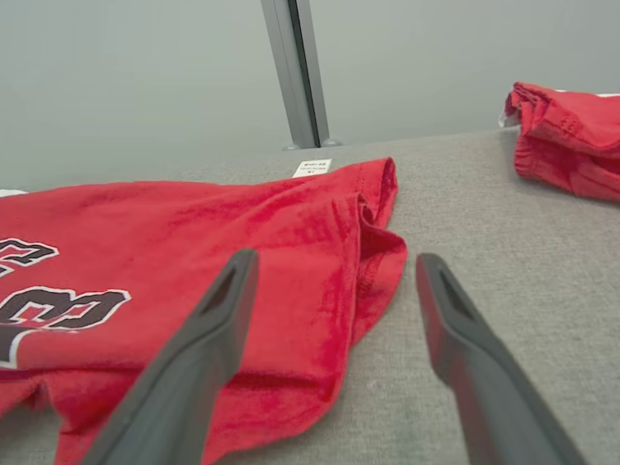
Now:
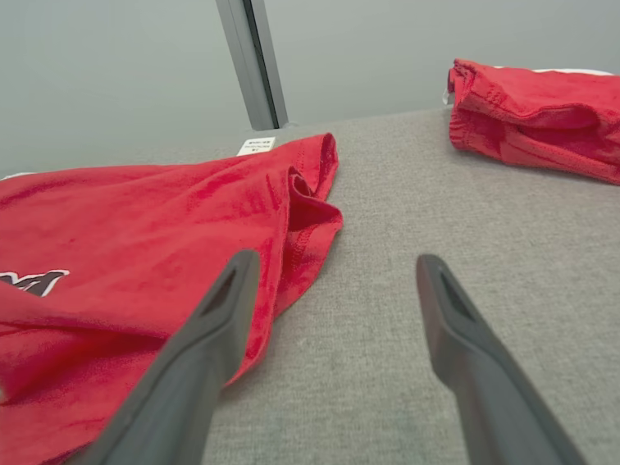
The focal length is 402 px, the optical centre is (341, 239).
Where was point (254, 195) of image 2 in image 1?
[319, 222]
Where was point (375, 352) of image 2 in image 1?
[452, 400]
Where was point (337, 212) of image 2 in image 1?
[401, 242]
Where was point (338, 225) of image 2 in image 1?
[402, 256]
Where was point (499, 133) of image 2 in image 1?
[570, 163]
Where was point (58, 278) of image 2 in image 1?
[121, 302]
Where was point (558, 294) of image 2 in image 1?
out of view
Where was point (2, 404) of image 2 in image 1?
[65, 433]
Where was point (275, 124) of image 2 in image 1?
[316, 143]
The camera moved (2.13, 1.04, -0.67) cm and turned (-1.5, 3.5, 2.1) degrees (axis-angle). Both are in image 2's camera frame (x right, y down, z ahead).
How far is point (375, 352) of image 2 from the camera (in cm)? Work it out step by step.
Match in image 1: (452, 400)
Lens distortion: small
Corrected for the turn = (452, 400) rotated by (1.5, -3.5, -2.1) degrees = (430, 382)
Parallax in x = 430 − 375 = 55 px
Pixels from centre = 430 − 341 = 89 px
Depth = (focal length × move right − pixels from centre × move ahead) ÷ parallax = (402 × 2.13 − 89 × (-0.67)) ÷ 55 = (856.26 − (-59.63)) ÷ 55 = 915.89 ÷ 55 = 16.7 cm
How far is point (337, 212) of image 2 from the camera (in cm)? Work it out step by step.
Match in image 1: (401, 242)
Lens distortion: small
Corrected for the turn = (401, 242) rotated by (1.5, -3.5, -2.1) degrees = (376, 230)
Parallax in x = 376 − 337 = 39 px
Pixels from centre = 376 − 341 = 35 px
Depth = (focal length × move right − pixels from centre × move ahead) ÷ parallax = (402 × 2.13 − 35 × (-0.67)) ÷ 39 = (856.26 − (-23.45)) ÷ 39 = 879.71 ÷ 39 = 22.6 cm
